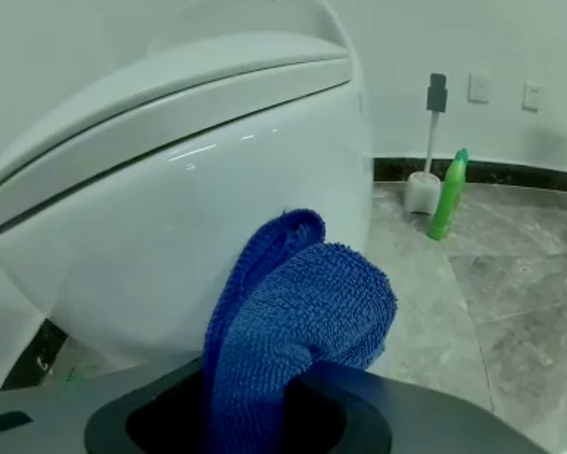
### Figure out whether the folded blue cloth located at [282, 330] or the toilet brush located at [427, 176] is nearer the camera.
folded blue cloth

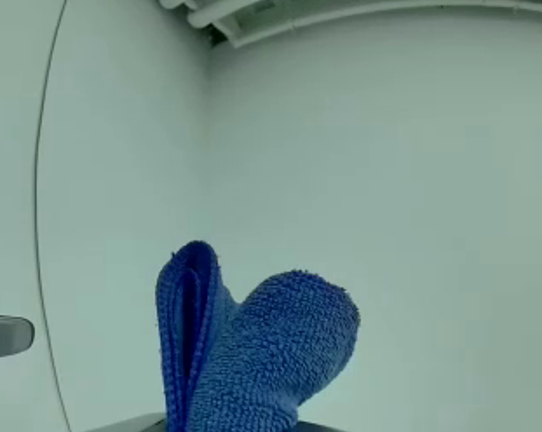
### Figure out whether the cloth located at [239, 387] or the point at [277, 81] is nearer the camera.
cloth located at [239, 387]

